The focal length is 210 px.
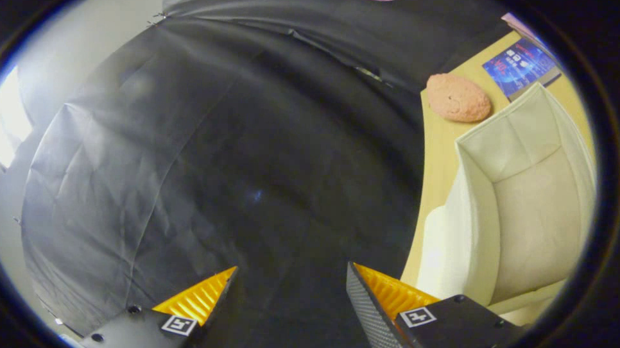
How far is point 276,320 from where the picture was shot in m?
0.422

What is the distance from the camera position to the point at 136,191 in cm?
37.6

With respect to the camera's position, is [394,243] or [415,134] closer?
[394,243]

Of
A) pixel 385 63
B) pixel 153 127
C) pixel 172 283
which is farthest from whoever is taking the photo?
pixel 385 63

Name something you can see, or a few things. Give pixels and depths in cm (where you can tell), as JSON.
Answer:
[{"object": "cream storage box", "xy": [520, 206]}, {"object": "dark printed card", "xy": [520, 68]}, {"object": "wooden table", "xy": [437, 168], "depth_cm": 51.0}]

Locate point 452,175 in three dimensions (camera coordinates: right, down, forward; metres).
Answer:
(0.351, -0.002, 0.432)

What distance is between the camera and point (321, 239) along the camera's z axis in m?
0.521

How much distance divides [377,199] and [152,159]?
2.039 feet

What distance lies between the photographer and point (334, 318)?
478 millimetres

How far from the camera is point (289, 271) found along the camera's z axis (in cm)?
47.0

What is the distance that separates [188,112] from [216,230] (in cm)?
35.5

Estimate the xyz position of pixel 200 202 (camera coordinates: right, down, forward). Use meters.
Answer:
(-0.253, 0.072, 0.437)

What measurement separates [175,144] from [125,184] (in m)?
0.177

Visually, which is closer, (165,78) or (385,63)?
(165,78)

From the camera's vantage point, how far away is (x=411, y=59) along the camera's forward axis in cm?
60.5

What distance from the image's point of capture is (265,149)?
1.726ft

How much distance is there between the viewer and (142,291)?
326 mm

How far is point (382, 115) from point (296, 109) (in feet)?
1.002
